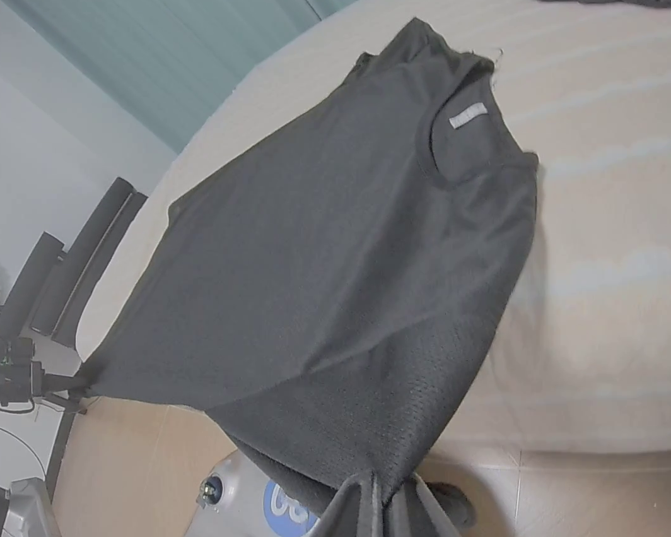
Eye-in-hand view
Is pixel (453, 105) further away from the camera than pixel (222, 77)?
(A) No (B) Yes
=> (A)
What distance is there between pixel (119, 78) and pixel (316, 270)?
(A) 421.4 cm (B) 274.5 cm
=> (B)
Tell me how far into the scene pixel (316, 270) sits, measured from the camera.
(A) 36.1 cm (B) 23.9 cm (C) 54.5 cm (D) 82.2 cm
=> (B)
